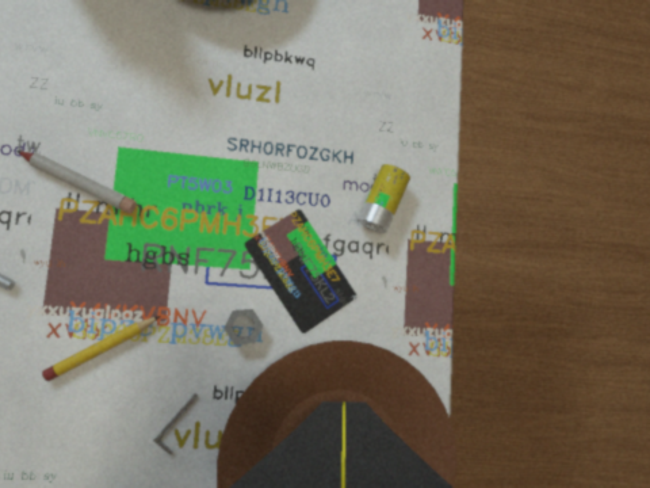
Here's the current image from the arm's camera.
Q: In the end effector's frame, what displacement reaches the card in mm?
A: Roughly 36 mm left, 1 mm up and 275 mm forward.
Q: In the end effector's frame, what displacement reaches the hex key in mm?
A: Roughly 128 mm left, 105 mm down and 230 mm forward.
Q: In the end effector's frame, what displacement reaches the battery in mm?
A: Roughly 30 mm right, 58 mm up and 275 mm forward.
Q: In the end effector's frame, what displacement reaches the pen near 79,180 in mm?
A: Roughly 196 mm left, 71 mm up and 250 mm forward.
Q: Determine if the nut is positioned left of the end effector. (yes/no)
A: Yes
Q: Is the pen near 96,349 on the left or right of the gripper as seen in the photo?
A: Going by the photo, left.
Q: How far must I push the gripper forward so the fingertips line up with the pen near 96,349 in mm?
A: The pen near 96,349 is 227 mm ahead.
